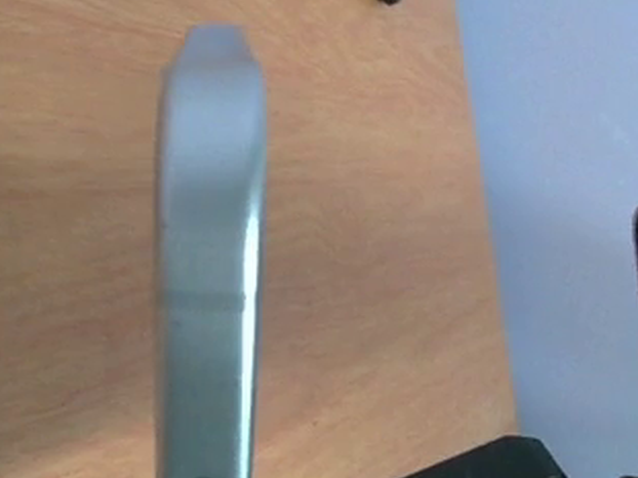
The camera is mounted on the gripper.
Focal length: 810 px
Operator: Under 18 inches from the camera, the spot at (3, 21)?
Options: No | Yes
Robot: Yes
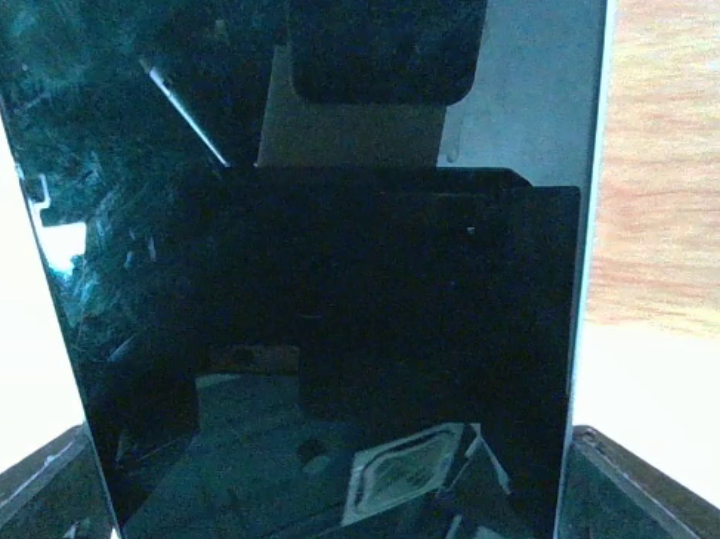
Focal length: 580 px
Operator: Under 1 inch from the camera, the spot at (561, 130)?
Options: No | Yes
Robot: No
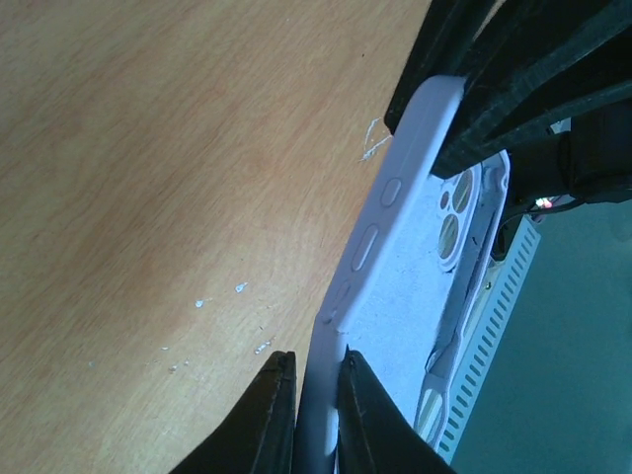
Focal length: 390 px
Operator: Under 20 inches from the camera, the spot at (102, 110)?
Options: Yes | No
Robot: Yes
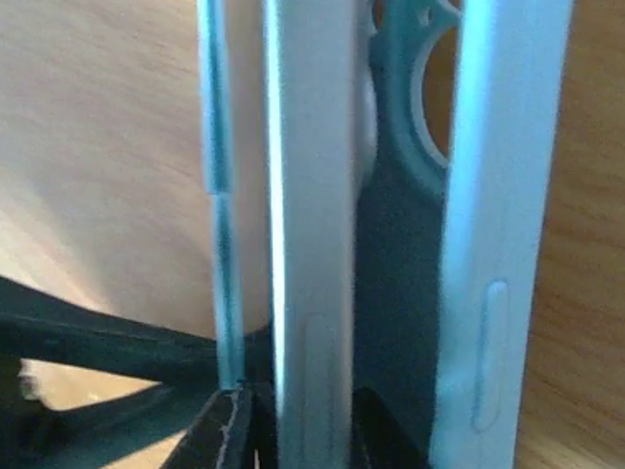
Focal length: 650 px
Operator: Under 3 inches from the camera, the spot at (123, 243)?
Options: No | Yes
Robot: No
